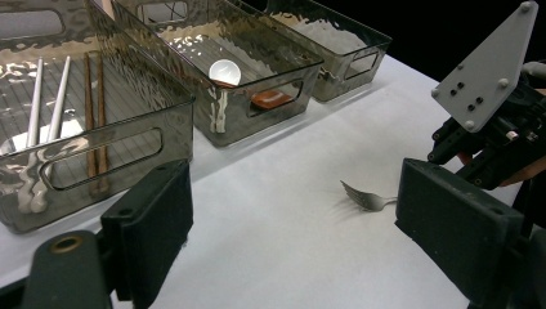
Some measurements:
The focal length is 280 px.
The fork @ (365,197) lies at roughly 0.292 metres from the camera.
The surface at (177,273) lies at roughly 0.208 metres from the camera.
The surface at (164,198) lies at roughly 0.075 metres from the camera.
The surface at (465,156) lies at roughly 0.281 metres from the camera.
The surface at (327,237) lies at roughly 0.255 metres from the camera.
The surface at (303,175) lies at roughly 0.303 metres from the camera.
